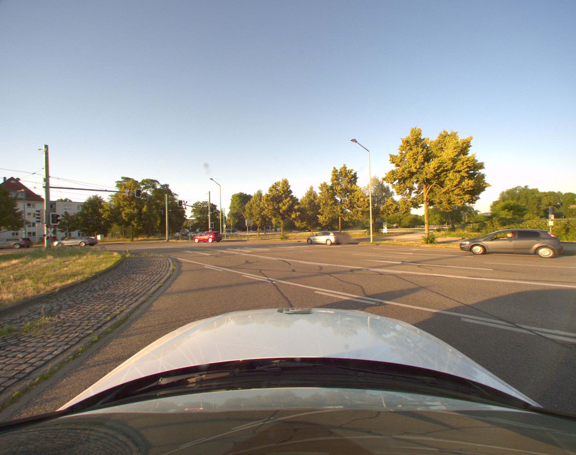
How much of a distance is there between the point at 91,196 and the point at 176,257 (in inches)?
1996

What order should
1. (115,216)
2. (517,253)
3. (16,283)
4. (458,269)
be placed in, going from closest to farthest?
(16,283), (458,269), (517,253), (115,216)

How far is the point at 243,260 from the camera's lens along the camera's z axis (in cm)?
1086

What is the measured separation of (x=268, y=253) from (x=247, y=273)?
6926 millimetres

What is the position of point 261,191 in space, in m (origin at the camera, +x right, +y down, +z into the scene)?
(-6.50, -7.31, 46.26)

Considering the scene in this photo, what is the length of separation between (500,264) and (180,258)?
1540cm

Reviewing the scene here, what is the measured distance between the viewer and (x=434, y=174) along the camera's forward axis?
16.5 metres

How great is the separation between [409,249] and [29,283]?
18.3 meters

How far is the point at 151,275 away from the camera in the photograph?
23.3ft

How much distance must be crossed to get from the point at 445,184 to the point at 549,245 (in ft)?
26.3

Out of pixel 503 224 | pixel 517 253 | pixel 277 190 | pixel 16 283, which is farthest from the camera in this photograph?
pixel 277 190

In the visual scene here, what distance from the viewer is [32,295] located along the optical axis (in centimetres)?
462

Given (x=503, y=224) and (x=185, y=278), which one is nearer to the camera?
(x=185, y=278)

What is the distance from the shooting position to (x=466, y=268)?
26.4 ft

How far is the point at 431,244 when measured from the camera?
60.4 ft

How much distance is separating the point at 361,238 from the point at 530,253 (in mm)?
18485

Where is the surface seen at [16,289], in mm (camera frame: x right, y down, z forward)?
(-6515, 1481, 5100)

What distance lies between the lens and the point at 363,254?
1283cm

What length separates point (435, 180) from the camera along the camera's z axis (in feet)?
56.9

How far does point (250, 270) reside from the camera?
808cm

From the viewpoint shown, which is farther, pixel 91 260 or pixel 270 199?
pixel 270 199

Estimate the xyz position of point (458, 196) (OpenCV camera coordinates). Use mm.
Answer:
(15151, -2706, 19600)

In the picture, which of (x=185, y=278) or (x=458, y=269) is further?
(x=458, y=269)
